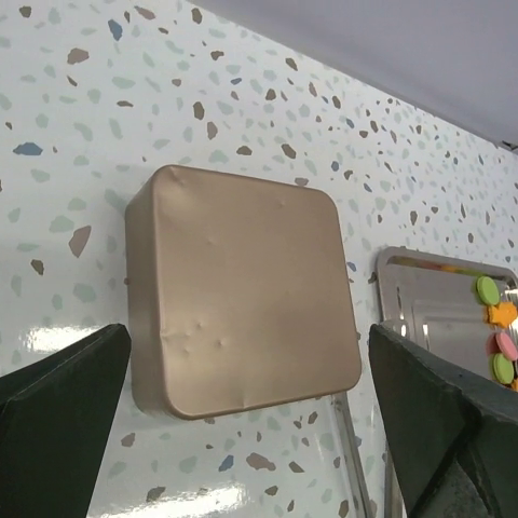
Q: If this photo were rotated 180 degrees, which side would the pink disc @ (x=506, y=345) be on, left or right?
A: left
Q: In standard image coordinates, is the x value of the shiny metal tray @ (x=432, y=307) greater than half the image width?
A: yes
